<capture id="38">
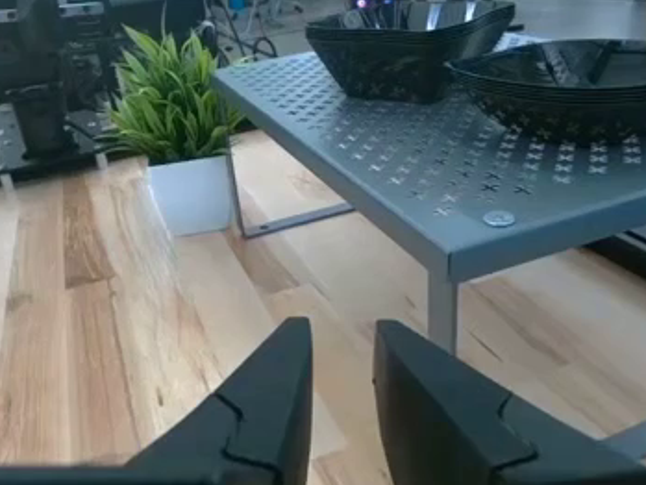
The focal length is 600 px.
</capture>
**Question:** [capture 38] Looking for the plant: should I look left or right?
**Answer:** left

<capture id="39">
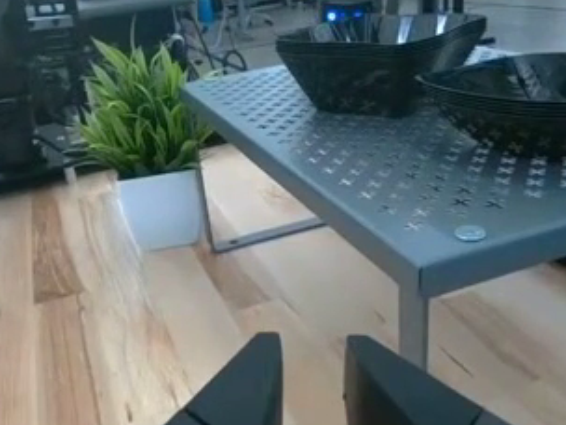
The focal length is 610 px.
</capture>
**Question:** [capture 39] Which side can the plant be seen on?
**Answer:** left

